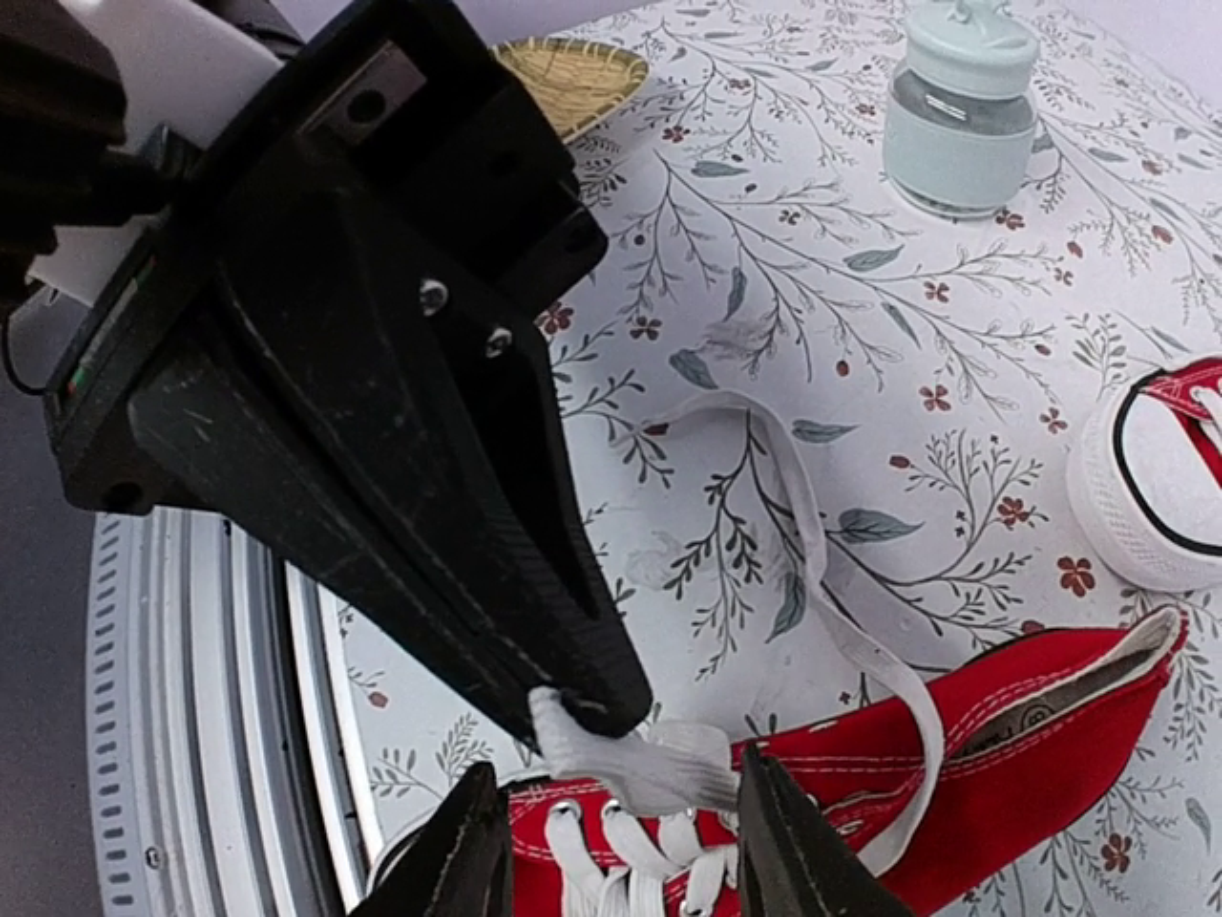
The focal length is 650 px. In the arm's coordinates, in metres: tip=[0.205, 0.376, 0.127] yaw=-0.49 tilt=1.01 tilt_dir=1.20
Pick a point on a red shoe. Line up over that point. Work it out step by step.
Red shoe: pixel (1054, 696)
Where the gripper would land: (622, 786)
Error right in the image ≈ 0.106 m
Error up in the image ≈ 0.011 m
Image right, in the arm's axes = (cos(yaw), sin(yaw)) = (cos(-0.49), sin(-0.49)) = (0.882, -0.471)
Image up, in the arm's axes = (-sin(yaw), cos(yaw)) = (0.471, 0.882)
Move = error right × image right + error up × image up = 0.106 × (0.882, -0.471) + 0.011 × (0.471, 0.882) = (0.099, -0.040) m
Goal = tip + move = (0.205, 0.376) + (0.099, -0.040) = (0.304, 0.336) m
Distance to move = √(0.099² + (-0.040)²) = 0.107 m
Lined up before moving (within 0.02 m)? 0.107 ≥ 0.02, so no
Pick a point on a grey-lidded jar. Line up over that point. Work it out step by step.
Grey-lidded jar: pixel (961, 113)
Where the gripper would land: (622, 786)
Error right in the image ≈ 0.157 m
Error up in the image ≈ 0.255 m
Image right, in the arm's axes = (cos(yaw), sin(yaw)) = (cos(-0.49), sin(-0.49)) = (0.882, -0.471)
Image up, in the arm's axes = (-sin(yaw), cos(yaw)) = (0.471, 0.882)
Move = error right × image right + error up × image up = 0.157 × (0.882, -0.471) + 0.255 × (0.471, 0.882) = (0.259, 0.151) m
Goal = tip + move = (0.205, 0.376) + (0.259, 0.151) = (0.464, 0.527) m
Distance to move = √(0.259² + 0.151²) = 0.300 m
Lined up before moving (within 0.02 m)? 0.300 ≥ 0.02, so no
